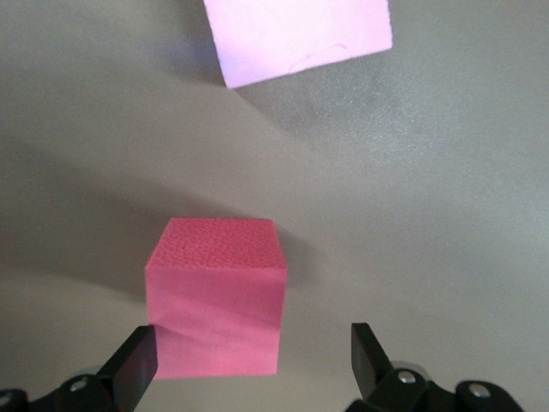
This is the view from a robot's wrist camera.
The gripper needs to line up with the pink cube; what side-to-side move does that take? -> Right by 2 centimeters
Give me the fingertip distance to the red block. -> 3 centimeters
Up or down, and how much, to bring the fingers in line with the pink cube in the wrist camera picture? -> Up by 12 centimeters
